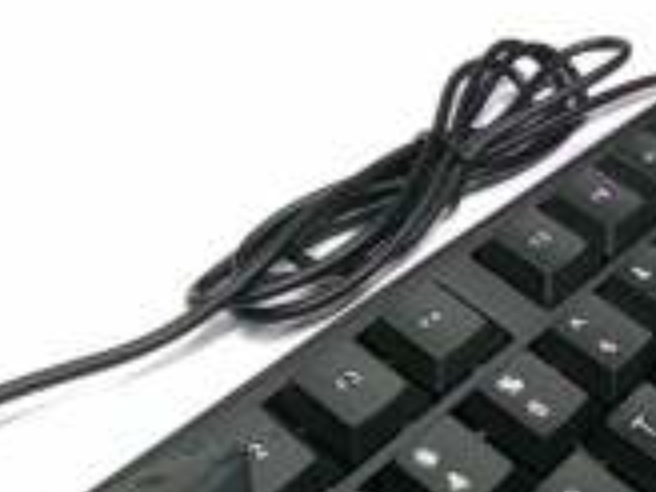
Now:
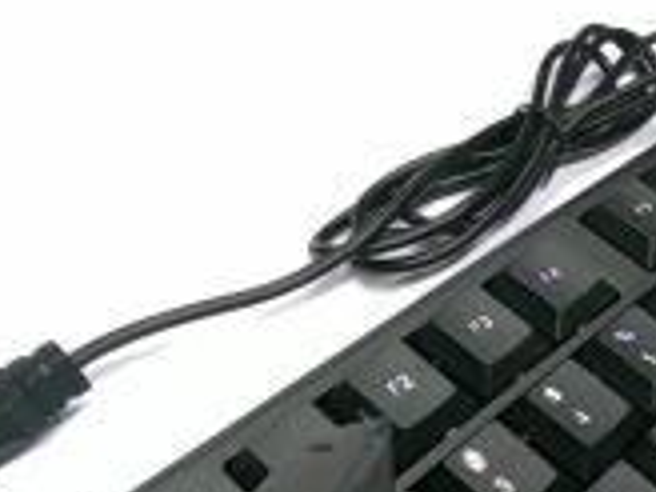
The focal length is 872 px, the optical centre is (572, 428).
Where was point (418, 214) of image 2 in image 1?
[305, 254]
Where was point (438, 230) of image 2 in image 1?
[326, 270]
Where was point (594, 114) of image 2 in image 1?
[505, 134]
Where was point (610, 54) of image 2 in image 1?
[524, 69]
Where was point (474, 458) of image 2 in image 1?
out of view
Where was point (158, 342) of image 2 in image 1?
[6, 413]
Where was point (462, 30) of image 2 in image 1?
[369, 52]
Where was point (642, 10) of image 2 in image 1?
[564, 21]
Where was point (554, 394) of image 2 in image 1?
[427, 455]
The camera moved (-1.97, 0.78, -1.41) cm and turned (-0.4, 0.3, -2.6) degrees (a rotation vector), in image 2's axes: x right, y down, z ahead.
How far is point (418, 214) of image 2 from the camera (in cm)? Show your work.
In image 1: (305, 254)
Lens distortion: small
Corrected for the turn = (305, 254) rotated by (0.4, -0.3, 2.6) degrees = (308, 235)
Shift in x = 308 - 418 = -110 px
Pixels from centre = 308 - 572 = -264 px
Depth = (focal length * move right - pixels from centre * move ahead) / shift = (872 * (-1.97) - (-264) * (-1.41)) / (-110) = (-1717.84 - 372.24) / (-110) = -2090.08 / (-110) = 19.0 cm
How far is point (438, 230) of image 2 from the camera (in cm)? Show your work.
In image 1: (326, 270)
Lens distortion: small
Corrected for the turn = (326, 270) rotated by (0.4, -0.3, 2.6) degrees = (328, 252)
Shift in x = 328 - 438 = -110 px
Pixels from centre = 328 - 572 = -244 px
Depth = (focal length * move right - pixels from centre * move ahead) / shift = (872 * (-1.97) - (-244) * (-1.41)) / (-110) = (-1717.84 - 344.04) / (-110) = -2061.88 / (-110) = 18.7 cm
